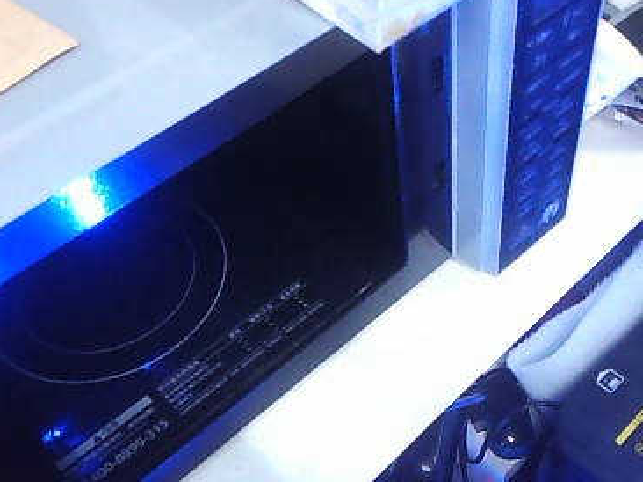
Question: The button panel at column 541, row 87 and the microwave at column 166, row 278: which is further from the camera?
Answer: microwave

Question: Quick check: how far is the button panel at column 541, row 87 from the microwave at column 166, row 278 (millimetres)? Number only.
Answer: 278

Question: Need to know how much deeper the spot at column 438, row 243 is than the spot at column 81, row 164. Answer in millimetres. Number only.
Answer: 254

